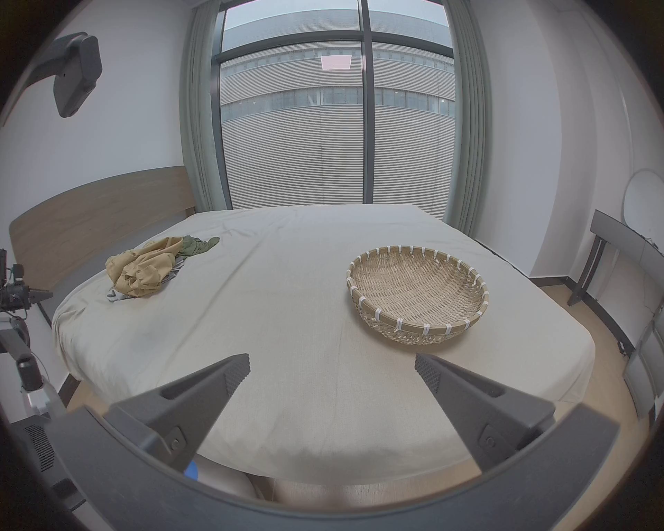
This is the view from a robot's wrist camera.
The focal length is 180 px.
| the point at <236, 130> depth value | 137cm. |
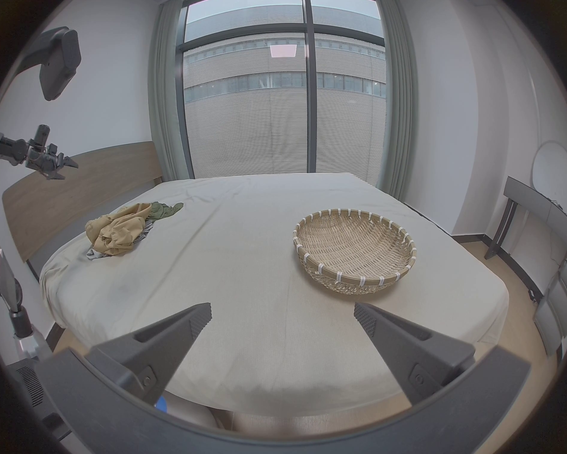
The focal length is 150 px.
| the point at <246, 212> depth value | 63cm. |
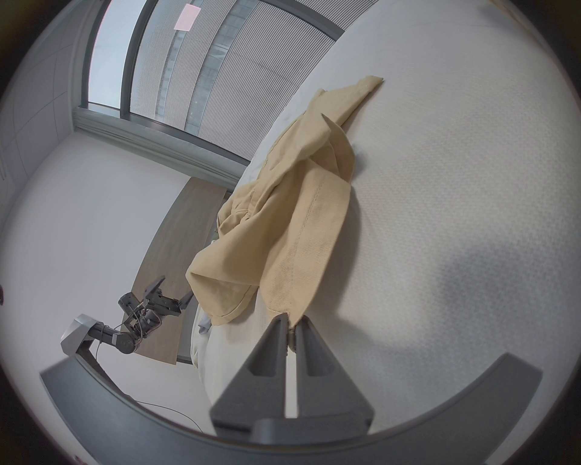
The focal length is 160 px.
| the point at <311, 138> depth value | 8cm. |
